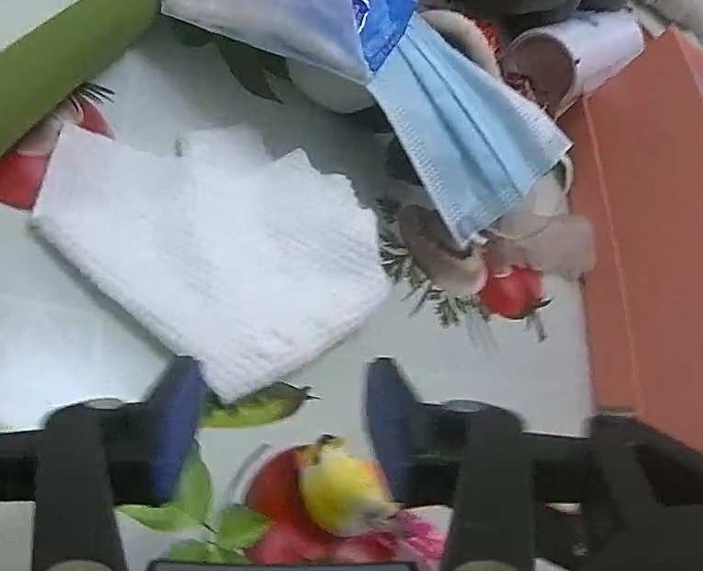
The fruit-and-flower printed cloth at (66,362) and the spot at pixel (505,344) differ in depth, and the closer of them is the fruit-and-flower printed cloth at (66,362).
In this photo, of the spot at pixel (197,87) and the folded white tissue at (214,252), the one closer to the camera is the folded white tissue at (214,252).
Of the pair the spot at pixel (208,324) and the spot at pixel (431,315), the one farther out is the spot at pixel (431,315).
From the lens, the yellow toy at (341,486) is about 23.9 cm away.
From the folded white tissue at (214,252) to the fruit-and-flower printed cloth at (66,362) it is 7.6 cm.
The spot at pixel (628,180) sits 41.8 cm from the camera.
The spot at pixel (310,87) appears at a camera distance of 33.5 cm.
